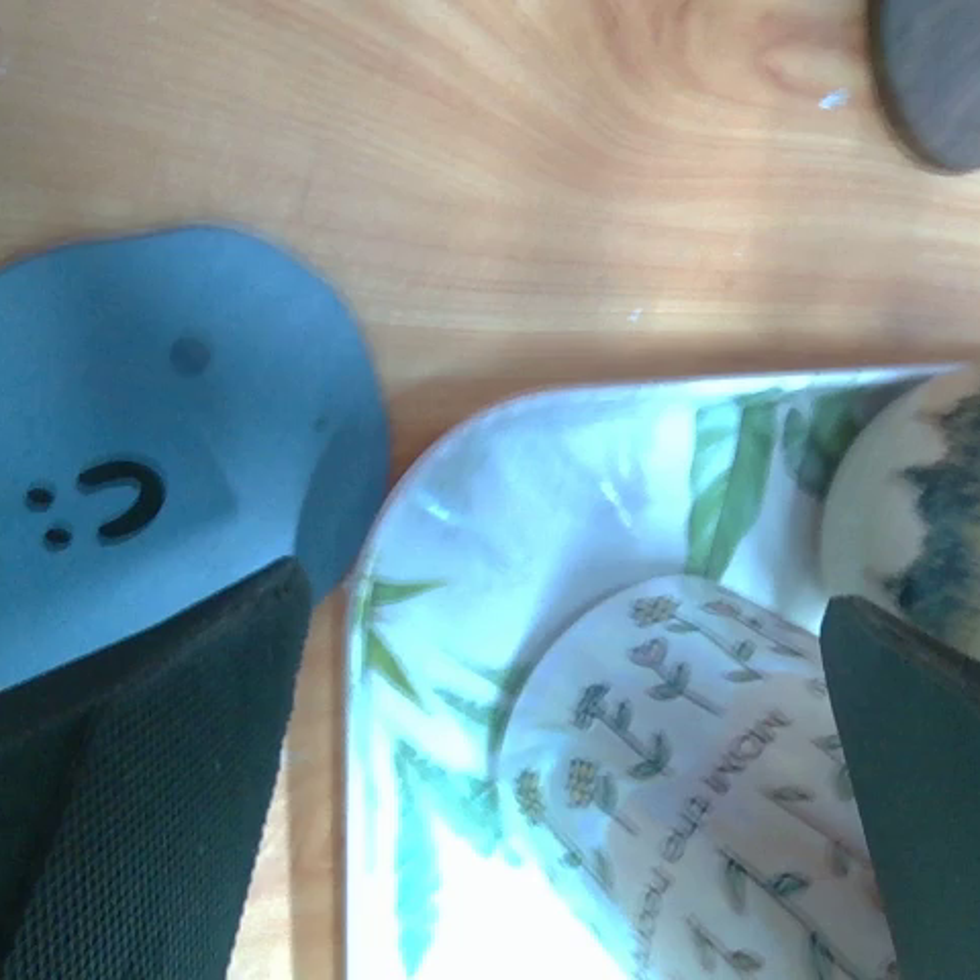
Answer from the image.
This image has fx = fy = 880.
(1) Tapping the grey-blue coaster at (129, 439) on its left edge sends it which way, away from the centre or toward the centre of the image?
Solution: Toward the centre
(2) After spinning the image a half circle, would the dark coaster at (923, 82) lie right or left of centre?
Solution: Left
